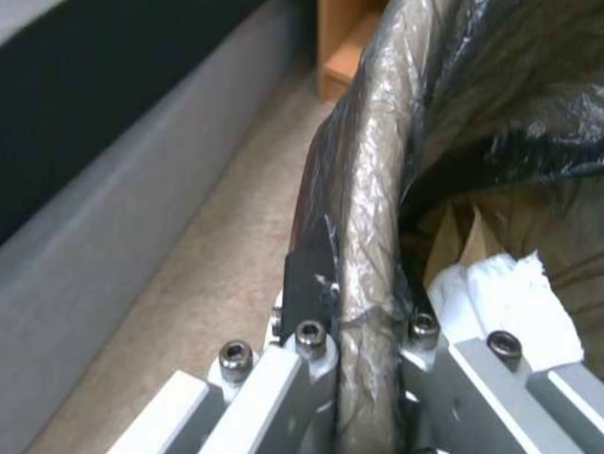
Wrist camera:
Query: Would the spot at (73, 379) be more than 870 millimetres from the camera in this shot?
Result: Nope
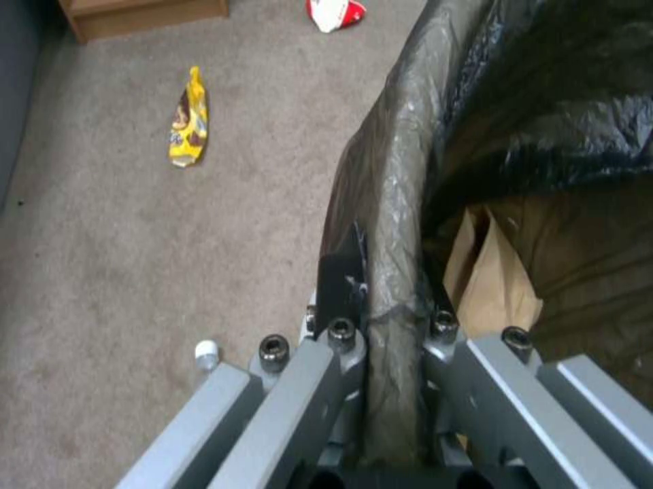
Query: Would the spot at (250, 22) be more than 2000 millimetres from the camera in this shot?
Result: Nope
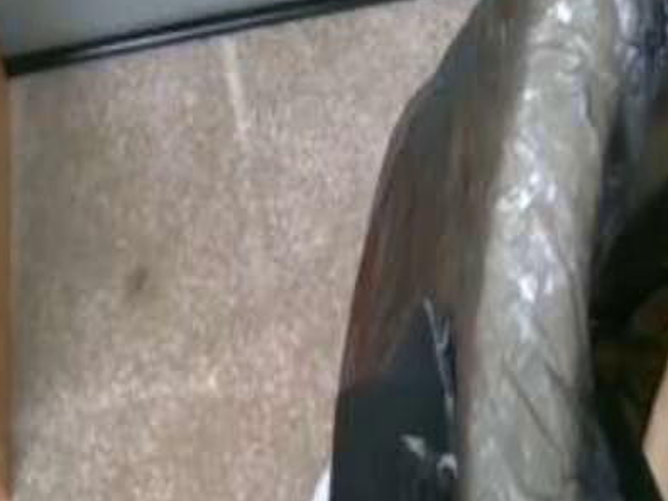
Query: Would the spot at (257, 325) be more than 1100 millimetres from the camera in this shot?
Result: Nope
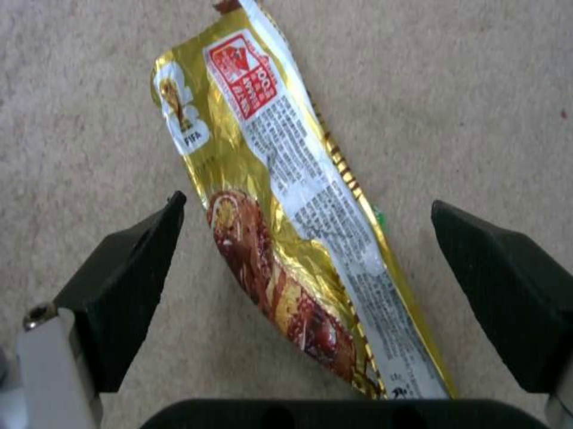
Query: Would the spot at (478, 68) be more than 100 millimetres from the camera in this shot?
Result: Yep
